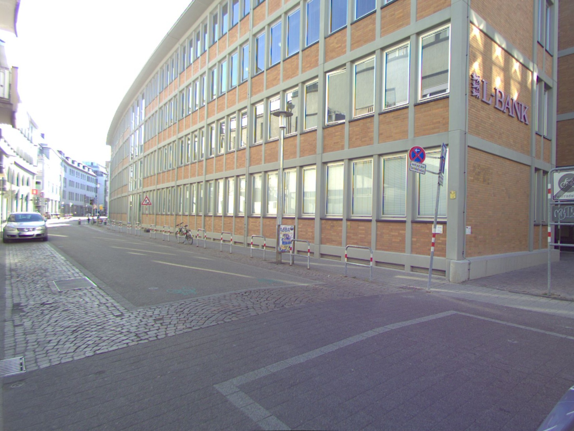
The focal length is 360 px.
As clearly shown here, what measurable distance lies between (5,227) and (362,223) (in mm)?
16601

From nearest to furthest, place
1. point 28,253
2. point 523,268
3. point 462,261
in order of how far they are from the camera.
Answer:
point 462,261 < point 523,268 < point 28,253

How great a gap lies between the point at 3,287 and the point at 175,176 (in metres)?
18.8

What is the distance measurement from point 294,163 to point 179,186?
44.1 ft

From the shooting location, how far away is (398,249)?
34.1ft

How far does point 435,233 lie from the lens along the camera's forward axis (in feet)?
25.3

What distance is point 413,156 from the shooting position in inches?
309

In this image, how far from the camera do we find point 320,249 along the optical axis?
42.4 ft

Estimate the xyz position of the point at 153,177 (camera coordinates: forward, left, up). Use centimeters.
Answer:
(3051, 1136, 307)

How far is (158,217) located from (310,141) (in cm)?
1939

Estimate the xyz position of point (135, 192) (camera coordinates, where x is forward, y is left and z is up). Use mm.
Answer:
(36764, 15470, 2261)

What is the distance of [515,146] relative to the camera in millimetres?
11288

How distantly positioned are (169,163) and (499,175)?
22.9 metres

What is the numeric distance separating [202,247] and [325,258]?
6269 millimetres

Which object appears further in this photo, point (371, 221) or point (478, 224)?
point (371, 221)

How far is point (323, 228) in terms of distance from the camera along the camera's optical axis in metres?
12.9

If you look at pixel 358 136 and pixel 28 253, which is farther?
pixel 28 253

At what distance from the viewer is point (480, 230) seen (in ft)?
32.0

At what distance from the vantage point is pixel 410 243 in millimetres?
10077

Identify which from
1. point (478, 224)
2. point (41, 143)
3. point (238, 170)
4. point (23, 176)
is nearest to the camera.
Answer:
point (478, 224)

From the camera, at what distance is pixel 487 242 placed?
10055mm

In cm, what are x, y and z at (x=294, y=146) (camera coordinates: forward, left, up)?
(1436, -32, 271)

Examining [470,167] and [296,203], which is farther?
[296,203]
